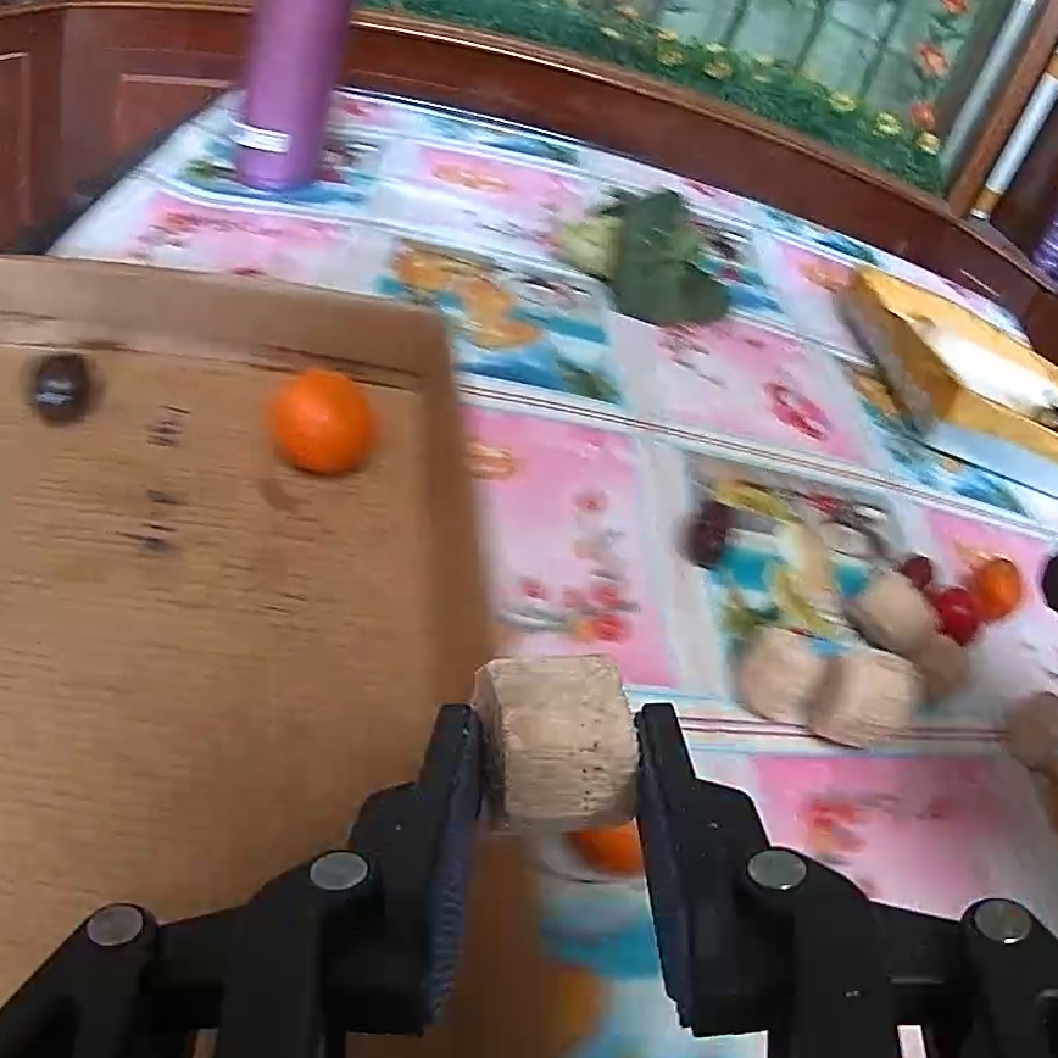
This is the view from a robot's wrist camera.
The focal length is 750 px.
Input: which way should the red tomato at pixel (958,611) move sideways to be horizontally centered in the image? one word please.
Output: Left.
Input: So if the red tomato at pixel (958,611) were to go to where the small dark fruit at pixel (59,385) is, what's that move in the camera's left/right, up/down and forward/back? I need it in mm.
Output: Left 341 mm, then up 84 mm, then back 65 mm.
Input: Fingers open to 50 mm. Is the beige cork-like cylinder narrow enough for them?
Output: Yep.
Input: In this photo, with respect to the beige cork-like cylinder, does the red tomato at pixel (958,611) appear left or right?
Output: Right.
